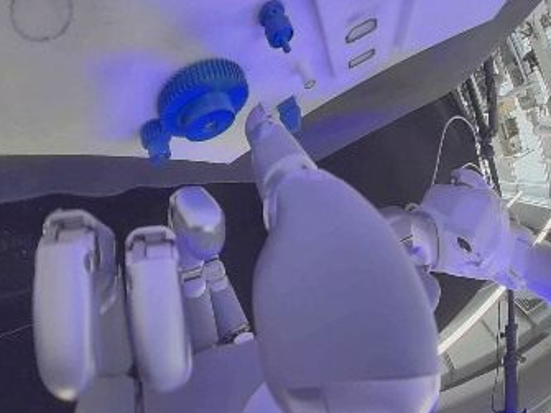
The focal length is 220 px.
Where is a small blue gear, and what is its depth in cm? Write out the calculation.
Location: (203, 99)
Endpoints: (203, 61), (203, 140)
Size in the image = 140 - 61 = 79 px
Real size ≈ 4.7 cm
Distance from the camera = focal length × real size / size in the image = 220 × 4.7 / 79 = 13.1 cm
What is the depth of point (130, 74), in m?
0.095
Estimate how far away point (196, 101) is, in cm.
12.3
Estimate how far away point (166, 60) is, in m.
0.100
